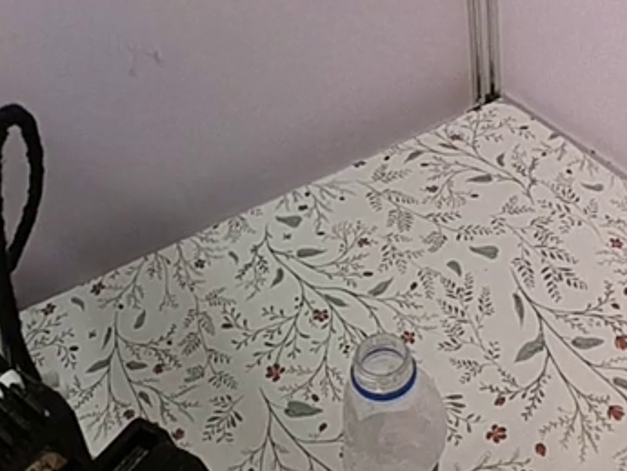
Q1. What's the distance from my viewpoint to the blue-labelled bottle at pixel (391, 446)? [meters]
A1. 0.294

Q2. Which one's further back, the surface at (26, 413) or the surface at (244, 259)?
A2. surface at (244, 259)

Q3. does the surface at (560, 200) sit closer to the lens than the surface at (206, 208) does
A3. Yep.

